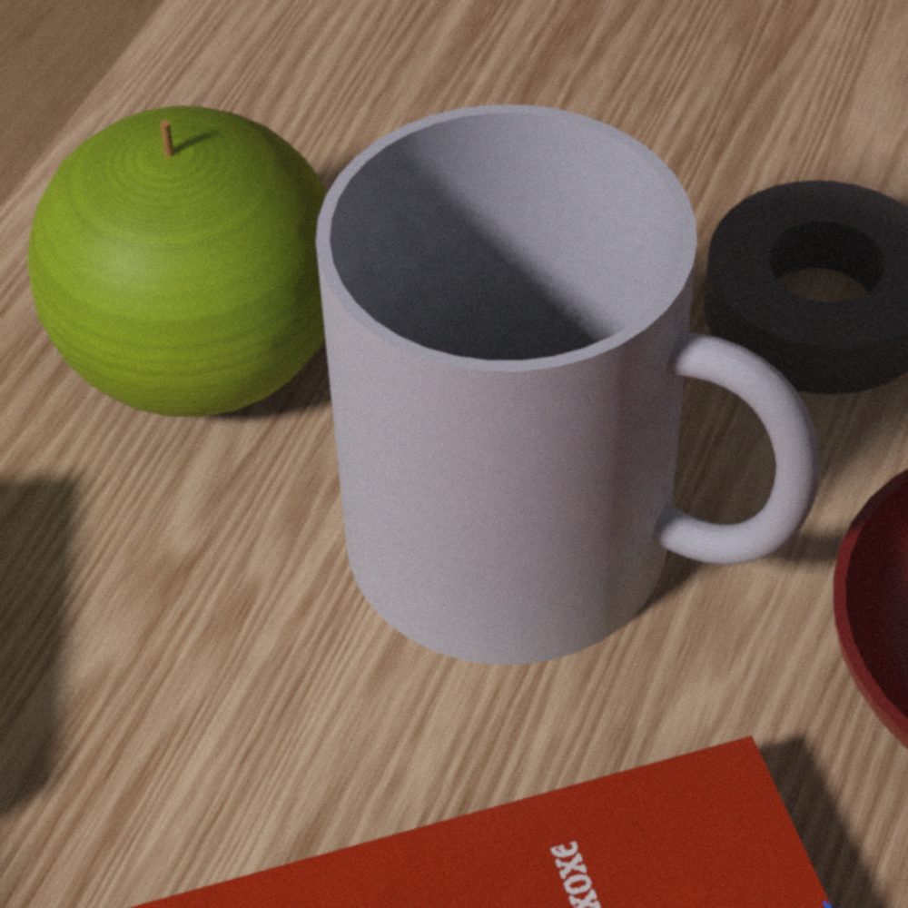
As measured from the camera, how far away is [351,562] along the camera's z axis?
1.771 ft

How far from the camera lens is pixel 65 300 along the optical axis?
20.99 inches

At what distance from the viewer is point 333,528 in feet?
1.81

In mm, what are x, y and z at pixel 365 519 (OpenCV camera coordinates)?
(-21, 16, 508)

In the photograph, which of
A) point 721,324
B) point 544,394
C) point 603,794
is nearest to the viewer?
point 544,394

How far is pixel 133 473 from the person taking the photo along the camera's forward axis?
56.6 cm

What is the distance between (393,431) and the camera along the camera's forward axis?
46.8 cm

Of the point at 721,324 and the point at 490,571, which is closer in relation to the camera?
the point at 490,571

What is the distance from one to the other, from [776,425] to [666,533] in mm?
58

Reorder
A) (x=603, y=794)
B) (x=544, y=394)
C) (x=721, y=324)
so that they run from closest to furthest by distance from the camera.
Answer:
1. (x=544, y=394)
2. (x=603, y=794)
3. (x=721, y=324)

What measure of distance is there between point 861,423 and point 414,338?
0.13 metres

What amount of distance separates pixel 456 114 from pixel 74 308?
113mm

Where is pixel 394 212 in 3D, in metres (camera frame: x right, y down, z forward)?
(-0.014, -0.058, 0.502)

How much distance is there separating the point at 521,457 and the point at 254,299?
0.334 ft

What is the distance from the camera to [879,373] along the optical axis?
22.68 inches

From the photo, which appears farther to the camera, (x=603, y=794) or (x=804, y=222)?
(x=804, y=222)

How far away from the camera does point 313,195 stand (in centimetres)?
54.6

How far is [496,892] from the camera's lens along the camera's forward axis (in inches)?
18.33

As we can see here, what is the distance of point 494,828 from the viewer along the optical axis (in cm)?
47.6

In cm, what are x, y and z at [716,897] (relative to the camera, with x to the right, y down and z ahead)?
(5.8, 9.8, 46.4)

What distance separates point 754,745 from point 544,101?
0.825ft

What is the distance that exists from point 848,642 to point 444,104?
24.8 cm

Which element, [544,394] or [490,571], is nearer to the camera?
[544,394]
